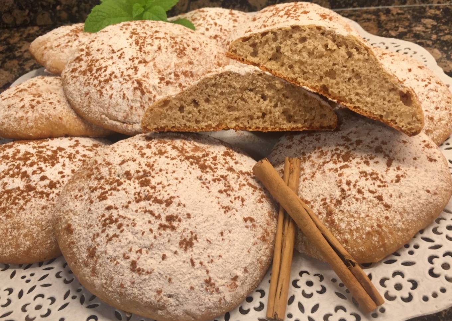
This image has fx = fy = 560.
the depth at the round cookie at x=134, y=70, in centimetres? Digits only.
27.8
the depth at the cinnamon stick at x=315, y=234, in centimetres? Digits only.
23.5
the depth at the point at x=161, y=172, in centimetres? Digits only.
24.3
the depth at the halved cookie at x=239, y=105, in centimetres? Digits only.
25.3
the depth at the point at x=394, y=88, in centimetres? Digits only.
23.3
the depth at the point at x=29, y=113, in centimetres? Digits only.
28.3
